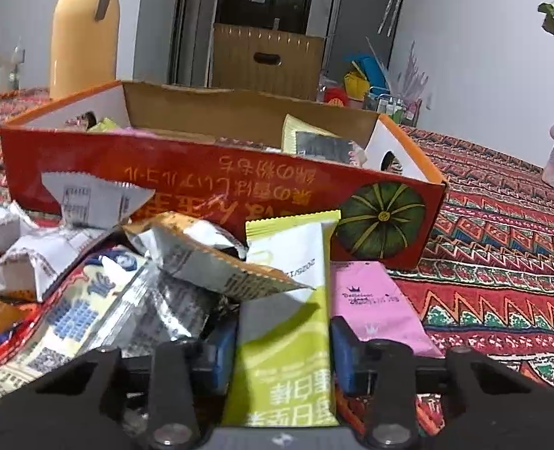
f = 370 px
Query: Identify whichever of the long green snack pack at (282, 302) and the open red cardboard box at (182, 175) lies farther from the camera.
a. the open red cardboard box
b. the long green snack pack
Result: a
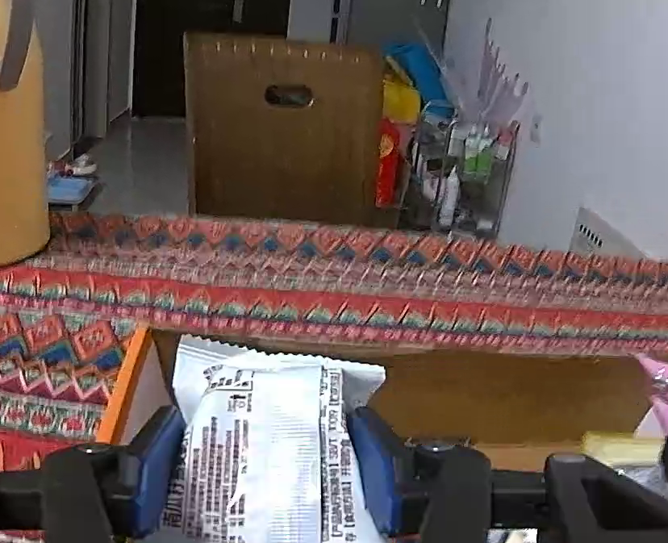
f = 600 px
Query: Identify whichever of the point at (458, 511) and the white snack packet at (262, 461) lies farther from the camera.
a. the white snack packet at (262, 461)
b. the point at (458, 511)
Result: a
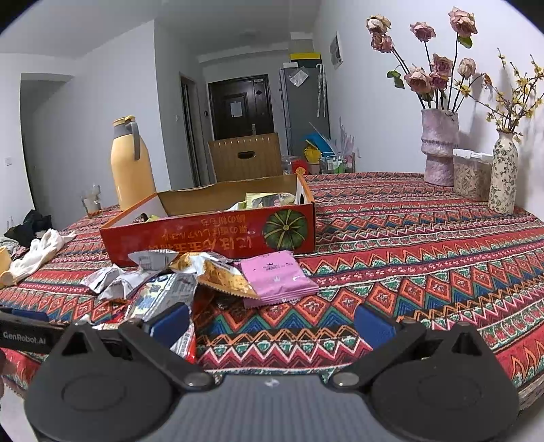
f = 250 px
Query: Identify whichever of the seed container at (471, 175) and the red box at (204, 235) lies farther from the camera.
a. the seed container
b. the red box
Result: a
